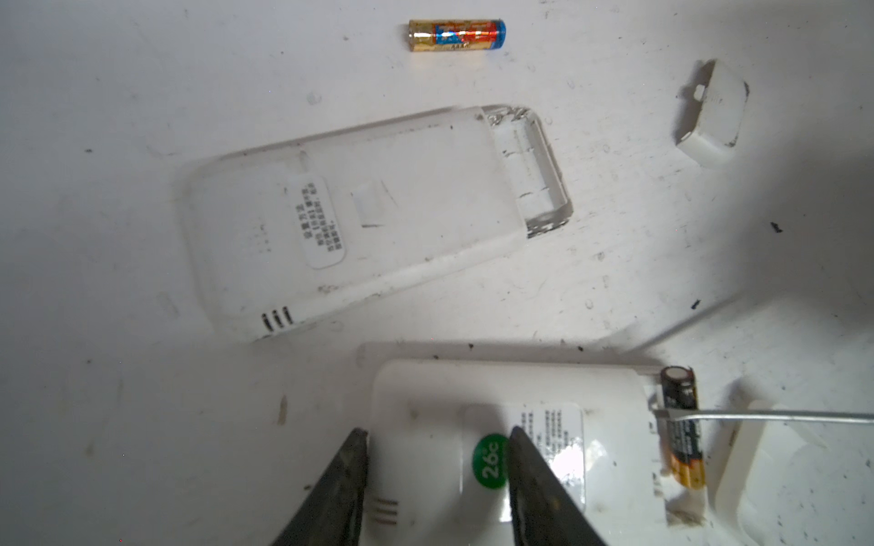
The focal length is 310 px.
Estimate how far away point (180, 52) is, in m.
0.11
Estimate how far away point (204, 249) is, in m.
0.09
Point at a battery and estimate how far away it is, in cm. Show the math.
Pixel: (441, 35)
Edge pixels: (409, 35), (505, 35)
Size in pixels = 505 − 409 = 96 px
True size ≈ 4.2 cm
Distance from the camera = focal length × true size ÷ size in pixels = 310 × 4.2 ÷ 96 = 13.6 cm
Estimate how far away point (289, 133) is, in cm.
11.5
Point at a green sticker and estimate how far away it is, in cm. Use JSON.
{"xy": [490, 459], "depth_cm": 9.5}
